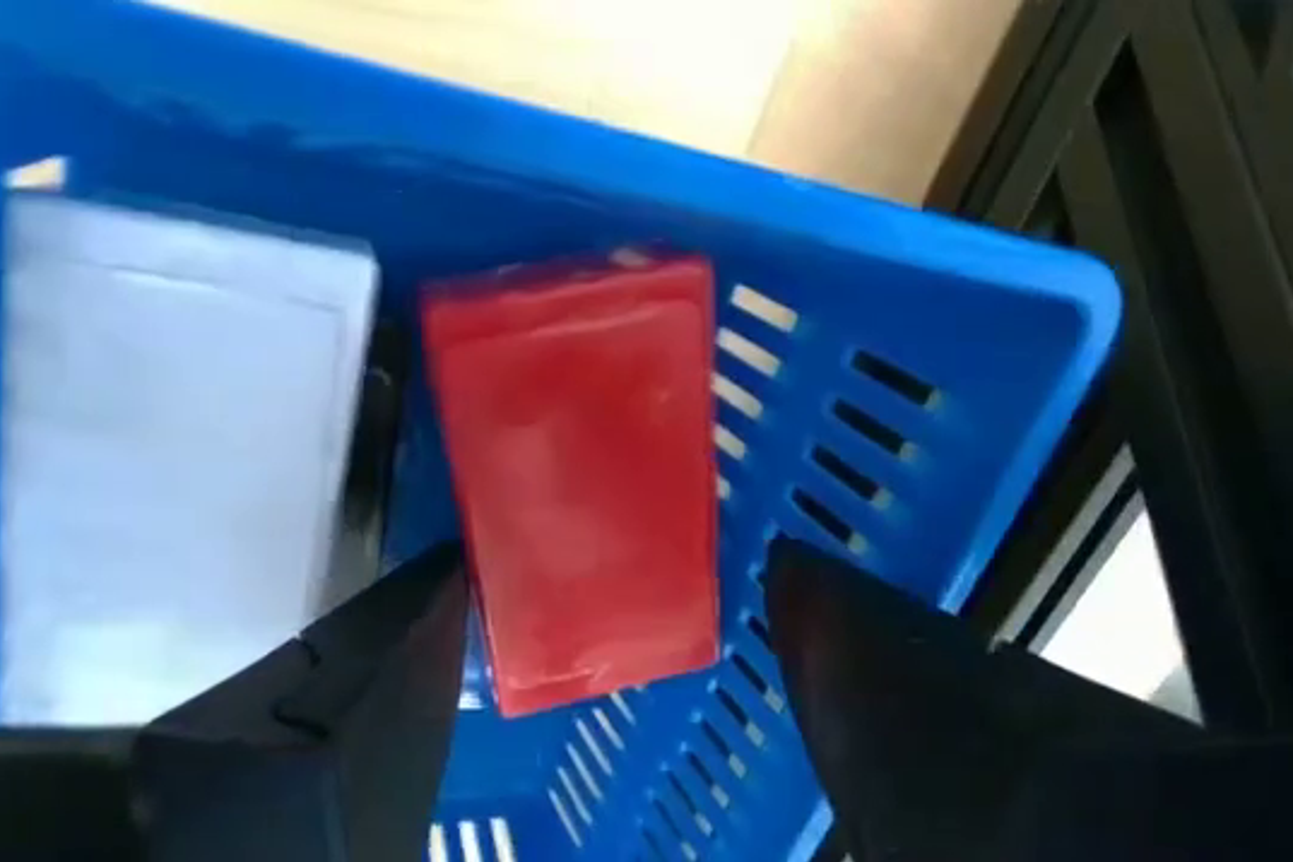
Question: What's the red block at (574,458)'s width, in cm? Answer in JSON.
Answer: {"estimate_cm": 3.5}

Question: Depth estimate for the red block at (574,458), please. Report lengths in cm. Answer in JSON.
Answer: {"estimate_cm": 9.9}

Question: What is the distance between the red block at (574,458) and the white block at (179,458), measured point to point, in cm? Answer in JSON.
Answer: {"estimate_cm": 4.9}

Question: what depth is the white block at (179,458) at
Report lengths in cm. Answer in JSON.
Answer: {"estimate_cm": 9.6}

